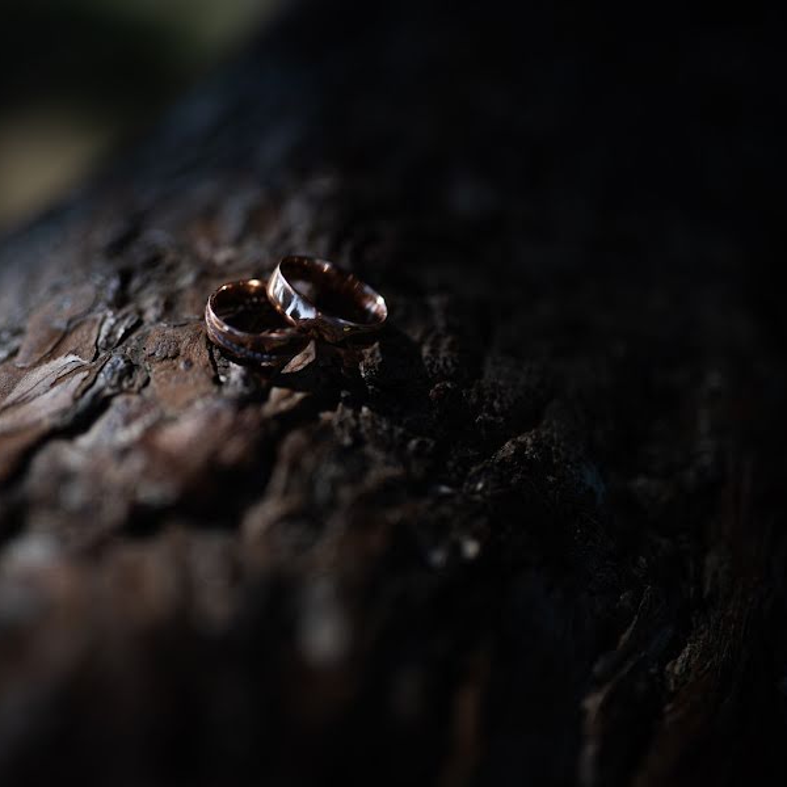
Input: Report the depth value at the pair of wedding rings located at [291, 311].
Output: 19.6 cm
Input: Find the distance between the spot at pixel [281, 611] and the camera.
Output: 15.4 cm
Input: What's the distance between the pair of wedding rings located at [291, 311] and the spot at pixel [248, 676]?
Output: 7.0 cm
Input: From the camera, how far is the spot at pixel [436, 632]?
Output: 16.2 cm
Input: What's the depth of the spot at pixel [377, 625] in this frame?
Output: 15.8 cm
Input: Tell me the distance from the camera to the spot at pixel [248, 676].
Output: 14.8 cm
